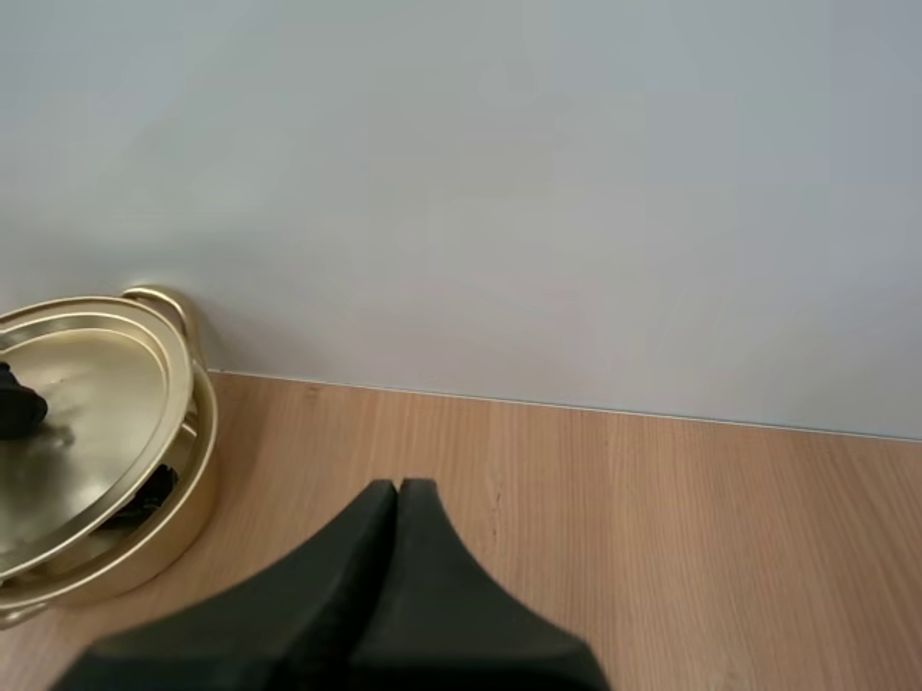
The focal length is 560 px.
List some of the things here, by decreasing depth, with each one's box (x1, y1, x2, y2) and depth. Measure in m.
- gold pot lid: [0, 297, 193, 580], 0.326 m
- gold metal pot: [0, 286, 218, 629], 0.325 m
- black object: [102, 464, 179, 528], 0.291 m
- black object: [0, 361, 48, 441], 0.276 m

